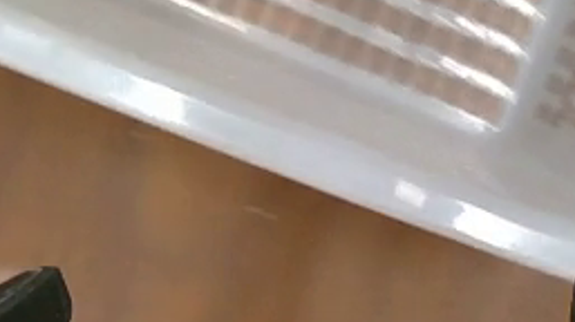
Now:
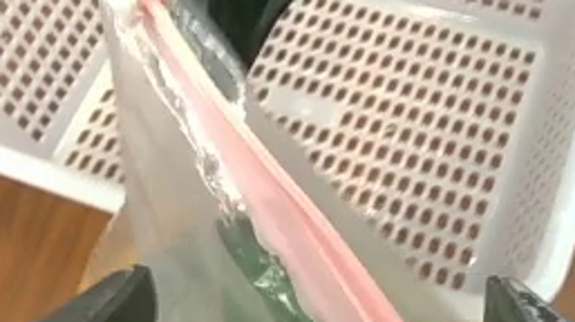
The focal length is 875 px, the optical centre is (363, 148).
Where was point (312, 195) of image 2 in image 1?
moved
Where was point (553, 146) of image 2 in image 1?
out of view
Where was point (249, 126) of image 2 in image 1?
moved
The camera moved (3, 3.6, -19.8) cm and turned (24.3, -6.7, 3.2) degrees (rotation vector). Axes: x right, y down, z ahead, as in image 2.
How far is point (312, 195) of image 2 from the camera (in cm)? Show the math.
Match in image 1: it moved, so can't triangulate
Depth ≈ 13.7 cm
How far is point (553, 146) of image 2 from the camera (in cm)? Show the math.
Match in image 1: out of view, so can't triangulate
Depth ≈ 45.3 cm
